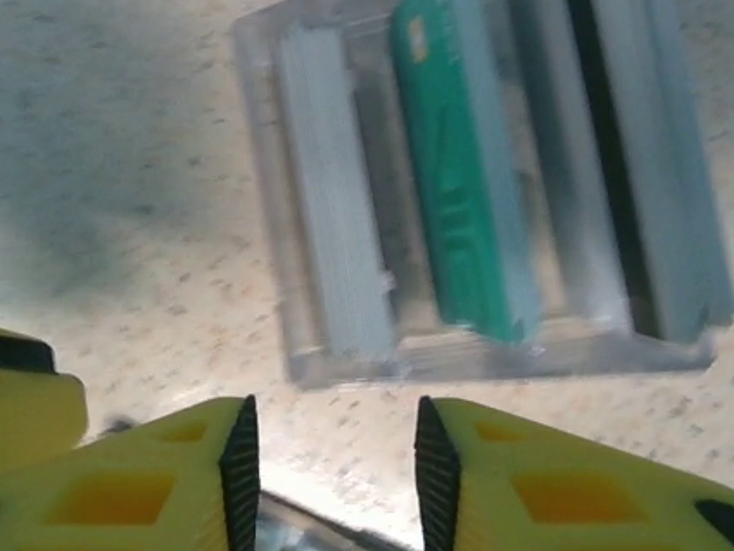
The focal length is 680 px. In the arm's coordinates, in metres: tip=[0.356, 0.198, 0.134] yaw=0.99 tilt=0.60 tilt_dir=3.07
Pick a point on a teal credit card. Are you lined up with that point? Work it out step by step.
Teal credit card: pixel (456, 125)
Where the gripper would land if it went straight down: (447, 326)
Gap right in the picture: about 0.008 m
Gap up in the picture: about 0.050 m
Picture right, in the arm's axes = (cos(yaw), sin(yaw)) = (cos(0.99), sin(0.99)) = (0.549, 0.836)
Picture up, in the arm's axes = (-sin(yaw), cos(yaw)) = (-0.836, 0.549)
Move = gap right * picture right + gap up * picture up = 0.008 * (0.549, 0.836) + 0.050 * (-0.836, 0.549) = (-0.037, 0.034) m
New position = tip + move = (0.356, 0.198) + (-0.037, 0.034) = (0.319, 0.232) m
Distance to move = sqrt((-0.037)^2 + 0.034^2) = 0.050 m
Lined up (within 0.02 m)? 0.050 >= 0.02, so no
